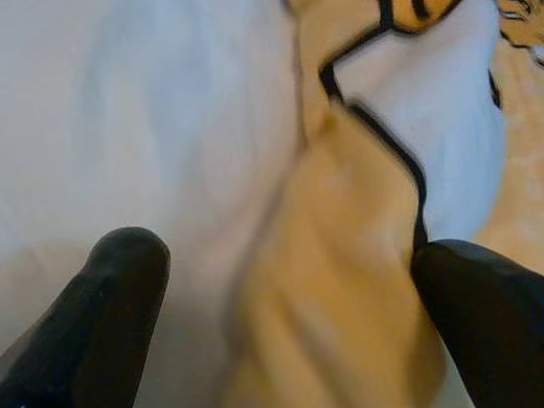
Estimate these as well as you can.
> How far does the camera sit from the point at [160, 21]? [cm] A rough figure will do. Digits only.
15
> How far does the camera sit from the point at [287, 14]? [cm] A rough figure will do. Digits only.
18
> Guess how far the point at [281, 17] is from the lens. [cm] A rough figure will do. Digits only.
17
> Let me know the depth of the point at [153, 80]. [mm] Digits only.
138
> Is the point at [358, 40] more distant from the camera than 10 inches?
no
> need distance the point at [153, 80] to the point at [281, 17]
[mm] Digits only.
64
